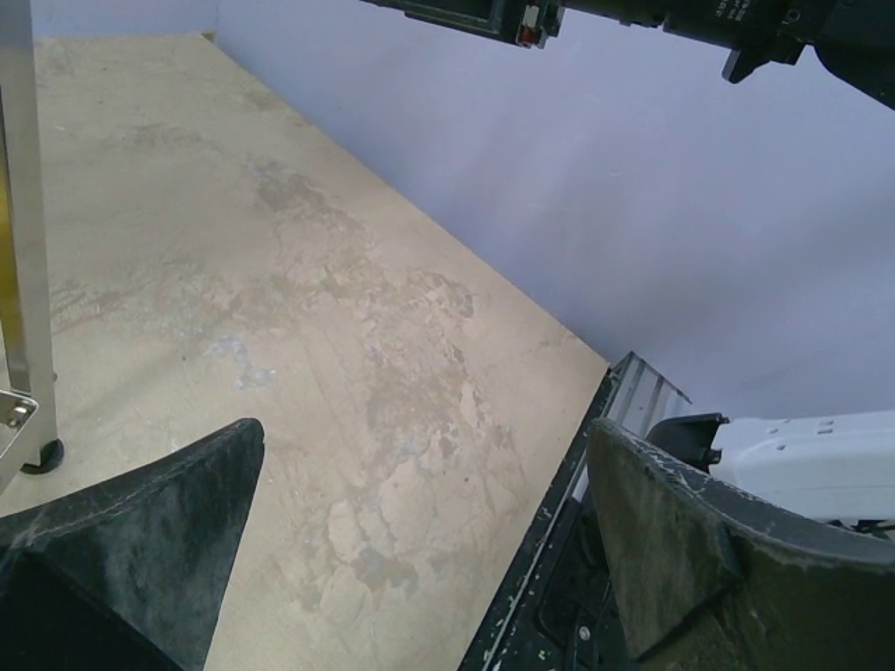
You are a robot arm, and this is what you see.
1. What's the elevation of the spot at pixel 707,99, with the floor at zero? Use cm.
28.4
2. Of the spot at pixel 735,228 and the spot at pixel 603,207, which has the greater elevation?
spot at pixel 735,228
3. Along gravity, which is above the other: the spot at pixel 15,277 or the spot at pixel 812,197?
spot at pixel 812,197
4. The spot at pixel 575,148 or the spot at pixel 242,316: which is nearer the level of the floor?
spot at pixel 242,316
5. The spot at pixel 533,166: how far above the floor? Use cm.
12.2
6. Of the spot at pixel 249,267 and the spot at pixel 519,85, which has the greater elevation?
spot at pixel 519,85
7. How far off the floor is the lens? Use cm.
35.9
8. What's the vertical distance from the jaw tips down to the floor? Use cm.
24.6
